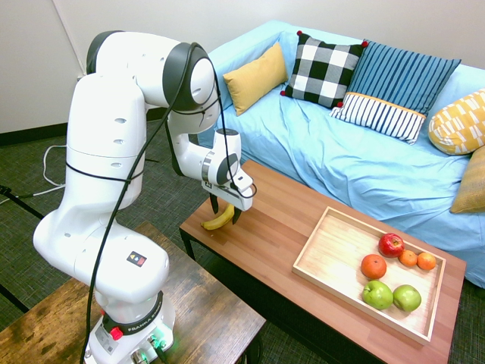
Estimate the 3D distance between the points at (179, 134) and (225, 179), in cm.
18.7
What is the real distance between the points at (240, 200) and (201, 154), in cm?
22.3
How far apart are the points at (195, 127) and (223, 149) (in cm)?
19.9
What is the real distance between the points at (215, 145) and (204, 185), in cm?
21.1
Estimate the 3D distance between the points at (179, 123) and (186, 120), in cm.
4.5
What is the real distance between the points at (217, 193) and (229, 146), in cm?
23.2
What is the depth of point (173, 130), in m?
0.755
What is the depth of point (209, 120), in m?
0.660
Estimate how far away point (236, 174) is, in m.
0.906
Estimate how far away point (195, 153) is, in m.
0.868
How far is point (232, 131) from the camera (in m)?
0.916
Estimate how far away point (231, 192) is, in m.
1.015
